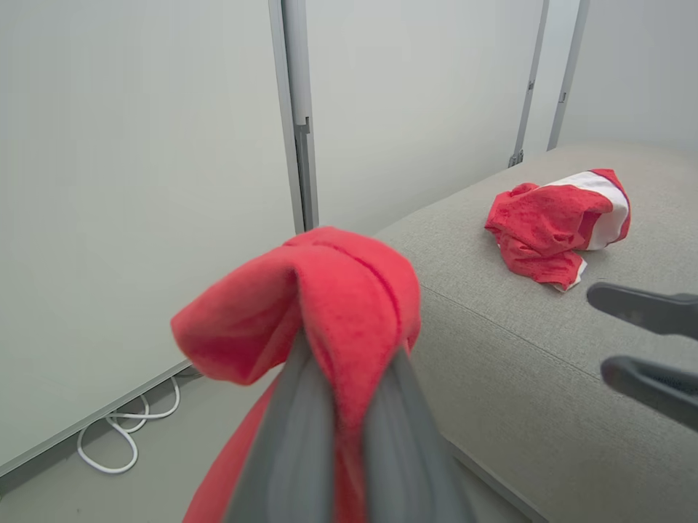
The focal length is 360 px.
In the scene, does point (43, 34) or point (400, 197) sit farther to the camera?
point (400, 197)

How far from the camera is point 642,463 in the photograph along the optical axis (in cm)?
31.6

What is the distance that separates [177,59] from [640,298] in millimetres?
632

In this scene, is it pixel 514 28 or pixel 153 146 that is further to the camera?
pixel 514 28

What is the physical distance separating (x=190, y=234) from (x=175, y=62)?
0.924ft

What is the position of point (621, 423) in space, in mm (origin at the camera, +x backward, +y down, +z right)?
(-328, 157, 262)

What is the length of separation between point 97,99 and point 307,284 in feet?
1.868

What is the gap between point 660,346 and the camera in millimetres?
348

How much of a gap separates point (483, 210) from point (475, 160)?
736 mm

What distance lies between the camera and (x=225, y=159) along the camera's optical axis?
0.638 meters

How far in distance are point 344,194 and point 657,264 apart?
0.626 m

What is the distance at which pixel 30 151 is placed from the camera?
17.61 inches

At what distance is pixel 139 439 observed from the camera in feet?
2.210

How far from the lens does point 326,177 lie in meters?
0.819

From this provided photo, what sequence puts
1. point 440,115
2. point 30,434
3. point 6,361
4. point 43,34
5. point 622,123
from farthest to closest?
point 622,123
point 440,115
point 30,434
point 6,361
point 43,34

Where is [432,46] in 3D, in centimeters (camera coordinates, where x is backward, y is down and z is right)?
(-88.2, -55.6, 21.8)

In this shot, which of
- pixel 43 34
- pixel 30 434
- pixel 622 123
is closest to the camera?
pixel 43 34

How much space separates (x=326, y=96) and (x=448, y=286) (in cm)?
49.5

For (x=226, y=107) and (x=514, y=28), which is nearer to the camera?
(x=226, y=107)

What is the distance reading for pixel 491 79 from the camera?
3.672 ft

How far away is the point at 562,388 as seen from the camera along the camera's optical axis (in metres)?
0.365

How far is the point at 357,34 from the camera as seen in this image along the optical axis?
0.720 meters

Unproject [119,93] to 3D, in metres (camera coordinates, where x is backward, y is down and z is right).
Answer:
(-0.490, -0.240, -0.326)
